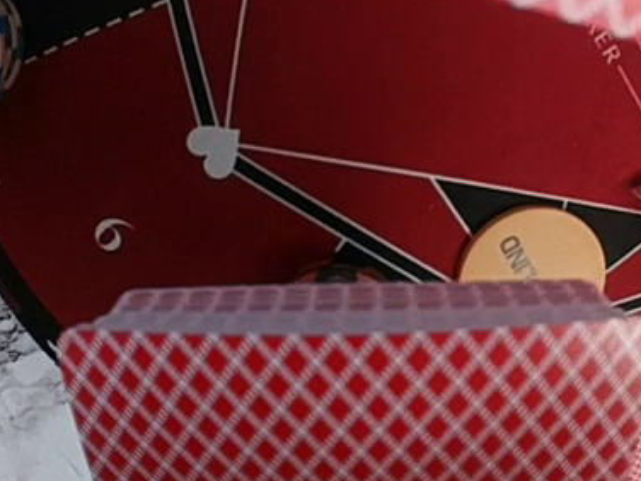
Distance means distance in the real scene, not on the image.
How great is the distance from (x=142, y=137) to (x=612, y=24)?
5.67 inches

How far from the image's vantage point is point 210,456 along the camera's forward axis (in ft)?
0.194

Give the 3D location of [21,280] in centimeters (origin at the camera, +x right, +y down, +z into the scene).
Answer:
(-10.2, 1.5, 17.9)

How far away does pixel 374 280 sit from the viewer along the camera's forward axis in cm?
17.3

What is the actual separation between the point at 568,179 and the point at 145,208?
0.419 feet

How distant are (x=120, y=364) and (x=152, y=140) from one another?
0.118 metres

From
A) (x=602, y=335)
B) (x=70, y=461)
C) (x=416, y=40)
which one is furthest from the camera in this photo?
(x=70, y=461)

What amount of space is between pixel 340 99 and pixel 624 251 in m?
0.102

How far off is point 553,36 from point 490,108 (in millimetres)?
29

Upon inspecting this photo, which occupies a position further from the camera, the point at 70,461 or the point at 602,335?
the point at 70,461

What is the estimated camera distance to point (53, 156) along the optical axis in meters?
0.165

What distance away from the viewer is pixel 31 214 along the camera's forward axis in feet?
0.563

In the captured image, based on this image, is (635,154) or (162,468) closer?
(162,468)

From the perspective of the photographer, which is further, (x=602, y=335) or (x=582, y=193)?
(x=582, y=193)

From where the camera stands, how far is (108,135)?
16.3 centimetres

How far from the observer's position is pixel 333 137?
6.32 inches

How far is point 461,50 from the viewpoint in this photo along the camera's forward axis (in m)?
0.152

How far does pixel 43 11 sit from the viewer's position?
5.99 inches

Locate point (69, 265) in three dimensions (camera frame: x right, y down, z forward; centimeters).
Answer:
(-8.2, 0.9, 17.6)

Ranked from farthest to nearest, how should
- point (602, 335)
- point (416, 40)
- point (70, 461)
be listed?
point (70, 461)
point (416, 40)
point (602, 335)

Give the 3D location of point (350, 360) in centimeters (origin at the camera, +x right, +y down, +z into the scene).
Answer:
(0.3, 1.1, 5.4)

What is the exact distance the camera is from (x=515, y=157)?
0.525ft

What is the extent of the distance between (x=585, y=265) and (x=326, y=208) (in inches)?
3.21
